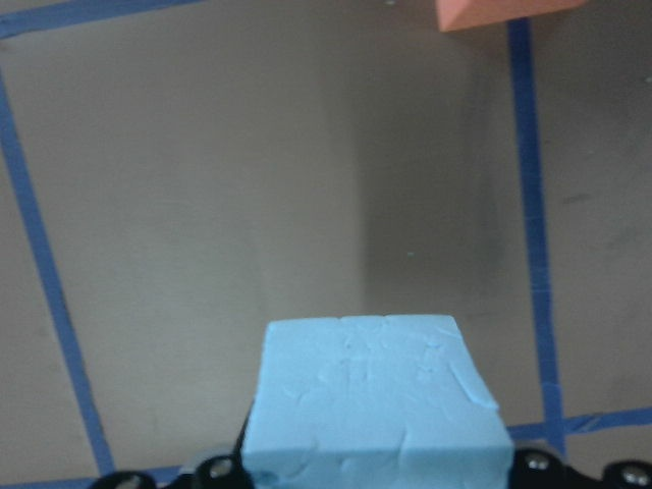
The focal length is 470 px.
(1) between point (157, 149) and point (359, 430) which is further from camera
Solution: Point (157, 149) is further away.
(2) How much larger is the depth of point (511, 304) than that of point (429, 395)? A rough figure will do.
Solution: 116 millimetres more distance.
(3) Need depth of point (338, 137) from the camera. A rough figure will do.
Solution: Somewhere near 221 millimetres.
(4) Checking: how far is point (157, 149) from point (429, 395)? A rough figure will do.
Solution: 172 millimetres or so.
